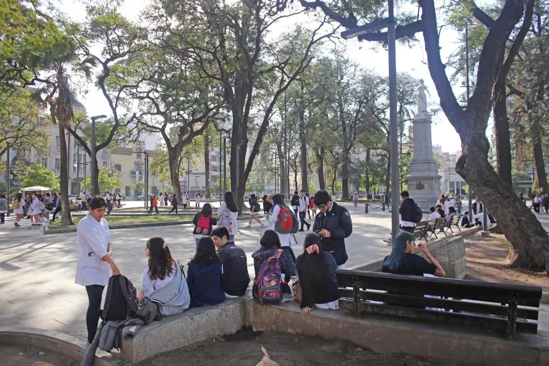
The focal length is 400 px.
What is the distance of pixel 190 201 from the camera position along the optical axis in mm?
52250

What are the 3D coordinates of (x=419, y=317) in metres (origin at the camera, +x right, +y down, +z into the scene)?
(1.51, 1.40, 4.18)

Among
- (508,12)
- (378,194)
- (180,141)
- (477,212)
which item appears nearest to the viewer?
(508,12)

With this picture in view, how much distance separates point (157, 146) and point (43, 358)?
43260 millimetres

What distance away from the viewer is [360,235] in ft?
48.1

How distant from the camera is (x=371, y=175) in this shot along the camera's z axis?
5191 cm

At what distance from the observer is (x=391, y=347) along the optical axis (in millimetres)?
4113

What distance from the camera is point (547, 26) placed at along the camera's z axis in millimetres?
18203

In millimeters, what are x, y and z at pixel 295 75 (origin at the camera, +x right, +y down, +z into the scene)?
(1187, -6031, 22422)

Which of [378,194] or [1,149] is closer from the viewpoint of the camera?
[1,149]

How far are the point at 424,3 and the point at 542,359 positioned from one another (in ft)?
27.1

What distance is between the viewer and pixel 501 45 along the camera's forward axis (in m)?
8.91

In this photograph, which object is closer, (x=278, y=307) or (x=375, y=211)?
(x=278, y=307)

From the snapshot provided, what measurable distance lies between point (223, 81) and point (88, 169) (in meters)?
62.7

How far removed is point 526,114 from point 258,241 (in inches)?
746

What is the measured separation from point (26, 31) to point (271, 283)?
7.46m

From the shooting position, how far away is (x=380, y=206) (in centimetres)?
3922

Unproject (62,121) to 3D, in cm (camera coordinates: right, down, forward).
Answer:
(-943, -273, 1783)

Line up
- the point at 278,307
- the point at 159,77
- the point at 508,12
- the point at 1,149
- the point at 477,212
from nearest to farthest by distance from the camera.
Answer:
the point at 278,307 → the point at 508,12 → the point at 477,212 → the point at 159,77 → the point at 1,149

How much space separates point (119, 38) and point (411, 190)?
20148mm

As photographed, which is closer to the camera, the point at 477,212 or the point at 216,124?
the point at 477,212

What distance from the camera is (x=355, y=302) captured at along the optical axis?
14.5ft

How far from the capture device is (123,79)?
25.7 metres
